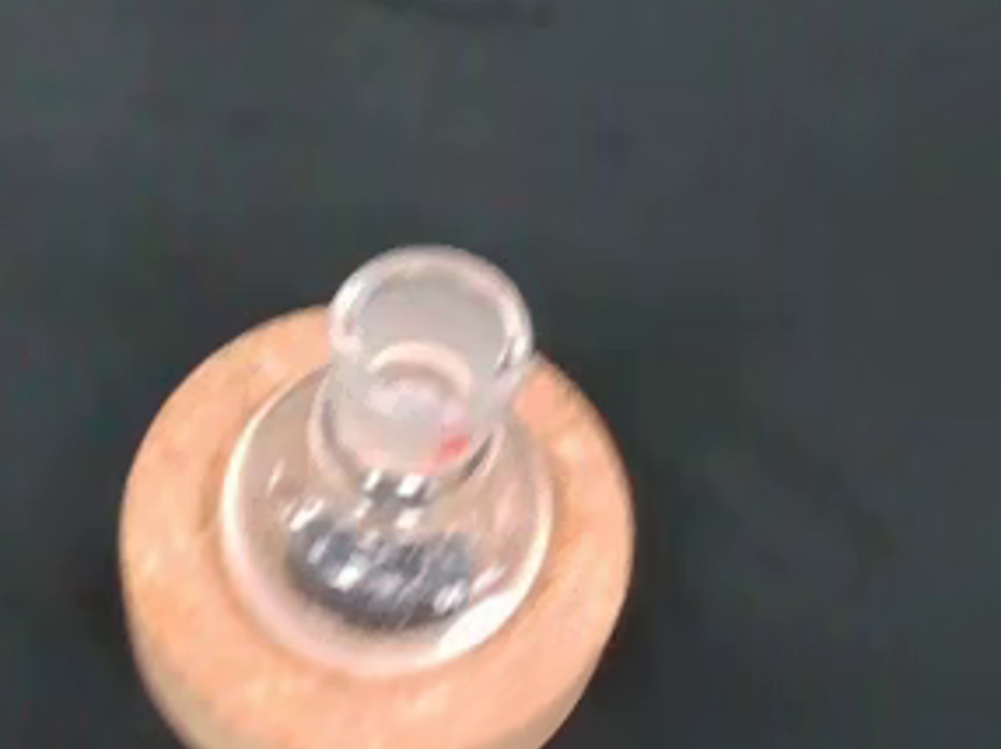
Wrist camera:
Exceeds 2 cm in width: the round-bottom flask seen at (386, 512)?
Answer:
Yes.
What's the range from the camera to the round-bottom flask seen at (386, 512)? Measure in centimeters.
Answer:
30.7
